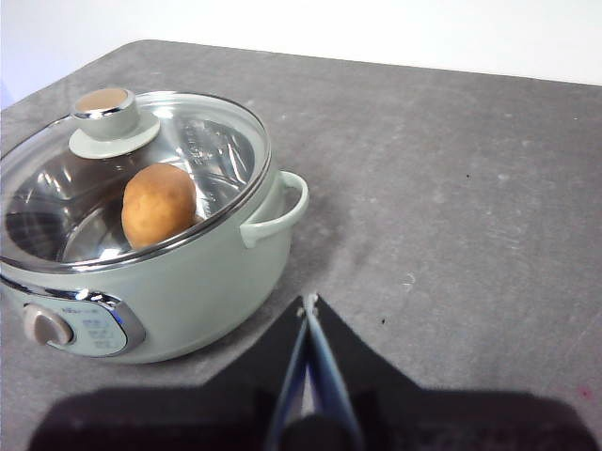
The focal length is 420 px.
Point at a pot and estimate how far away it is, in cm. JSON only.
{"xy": [92, 296], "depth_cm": 28.4}
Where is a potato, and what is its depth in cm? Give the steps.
Location: (160, 196)
Endpoints: (121, 214), (194, 190)
Size in pixels = √((194 − 121)² + (214 − 190)²) = 77 px
Real size ≈ 6.8 cm
Depth = focal length × real size ÷ size in pixels = 420 × 6.8 ÷ 77 = 37.1 cm
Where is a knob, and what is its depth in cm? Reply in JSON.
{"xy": [44, 326], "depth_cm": 29.6}
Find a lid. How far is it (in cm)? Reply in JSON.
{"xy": [63, 178], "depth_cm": 40.6}
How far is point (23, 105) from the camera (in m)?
0.780
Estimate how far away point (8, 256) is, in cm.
29.4
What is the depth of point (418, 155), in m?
0.557
